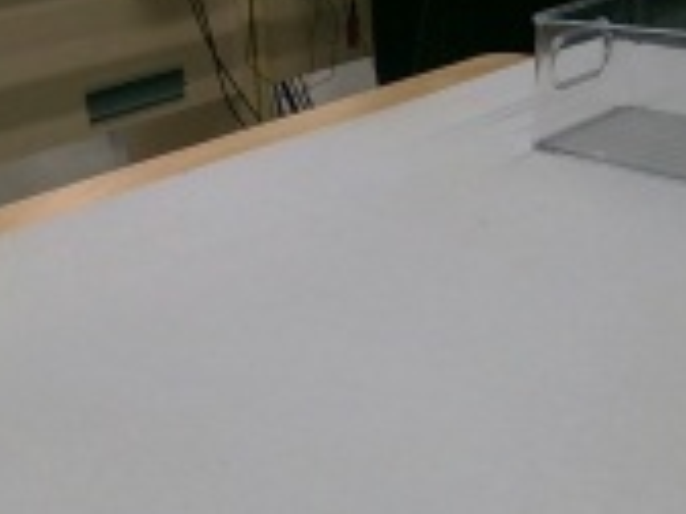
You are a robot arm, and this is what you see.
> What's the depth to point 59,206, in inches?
~21.4 in
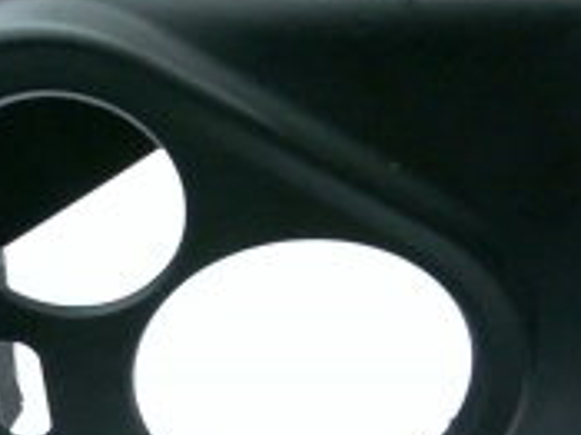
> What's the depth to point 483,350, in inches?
~2.7 in
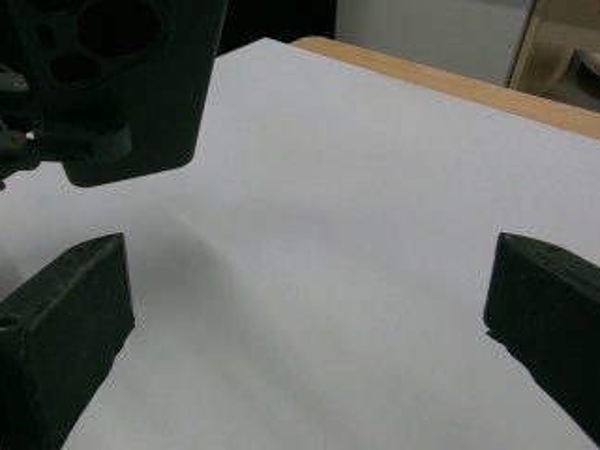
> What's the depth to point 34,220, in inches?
~12.6 in
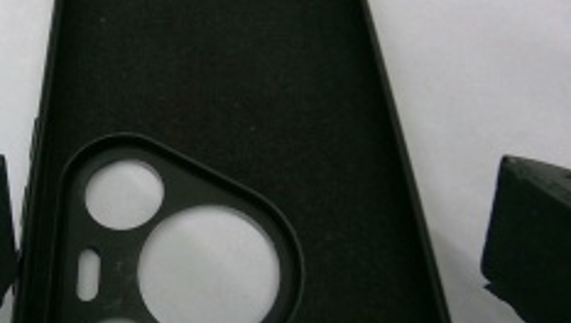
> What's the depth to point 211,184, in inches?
~4.7 in
